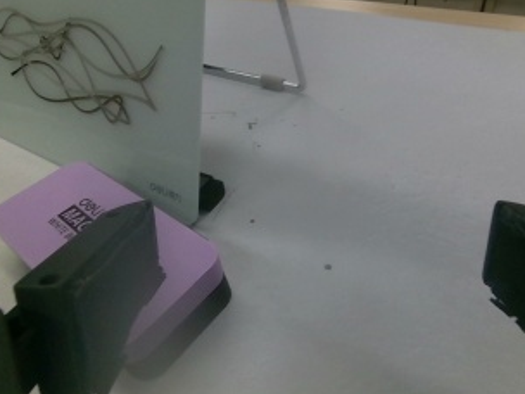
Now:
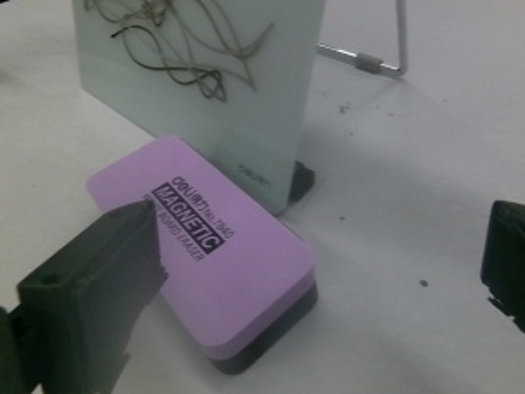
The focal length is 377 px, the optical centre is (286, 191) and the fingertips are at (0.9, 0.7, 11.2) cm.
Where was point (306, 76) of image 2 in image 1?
[198, 91]
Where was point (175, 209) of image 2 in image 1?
[82, 229]
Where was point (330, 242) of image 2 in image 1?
[242, 244]
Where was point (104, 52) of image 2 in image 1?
[5, 90]
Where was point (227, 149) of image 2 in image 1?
[135, 169]
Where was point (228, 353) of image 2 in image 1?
[136, 355]
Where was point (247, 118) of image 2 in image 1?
[151, 137]
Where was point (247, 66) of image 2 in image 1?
[145, 88]
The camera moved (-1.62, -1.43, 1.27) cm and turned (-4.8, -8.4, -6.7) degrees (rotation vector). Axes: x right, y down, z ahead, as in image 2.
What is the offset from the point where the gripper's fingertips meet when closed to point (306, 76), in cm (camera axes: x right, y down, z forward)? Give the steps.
Match in image 1: (198, 91)
Lens distortion: small
With the camera's turn undone = (198, 91) rotated by (4.8, 8.4, 6.7) degrees = (267, 52)
Parallax in x = 267 - 306 = -39 px
Pixels from centre = 267 - 286 = -19 px
Depth = (focal length · move right - pixels from centre · move ahead) / parallax = (377 · (-1.62) - (-19) · 1.27) / (-39) = (-610.74 - (-24.13)) / (-39) = -586.61 / (-39) = 15.0 cm
Right of the camera = (x - centre x) · depth / focal length = (306 - 286) · 15.0 / 377 = 0.8 cm
Down from the camera = (y - centre y) · depth / focal length = (76 - 191) · 15.0 / 377 = -4.6 cm
Offset = (right, down, depth) - fingertips = (0.8, -4.6, 15.0) - (0.9, 0.7, 11.2) = (-0.1, -5.3, 3.8) cm
Is that point where the fingertips would close? no
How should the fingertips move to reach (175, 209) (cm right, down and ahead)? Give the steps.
Match in image 1: (82, 229)
Lens distortion: small
With the camera's turn undone = (82, 229) rotated by (4.8, 8.4, 6.7) degrees = (148, 177)
Parallax in y = 177 - 209 = -32 px
Pixels from centre = 177 - 191 = -14 px
Depth = (focal length · move down - pixels from centre · move ahead) / parallax = (377 · (-1.43) - (-14) · 1.27) / (-32) = (-539.11 - (-17.78)) / (-32) = -521.33 / (-32) = 16.3 cm
Right of the camera = (x - centre x) · depth / focal length = (175 - 286) · 16.3 / 377 = -4.8 cm
Down from the camera = (y - centre y) · depth / focal length = (209 - 191) · 16.3 / 377 = 0.8 cm
Offset = (right, down, depth) - fingertips = (-4.8, 0.8, 16.3) - (0.9, 0.7, 11.2) = (-5.7, 0.1, 5.1) cm
Is that point where the fingertips would close? no
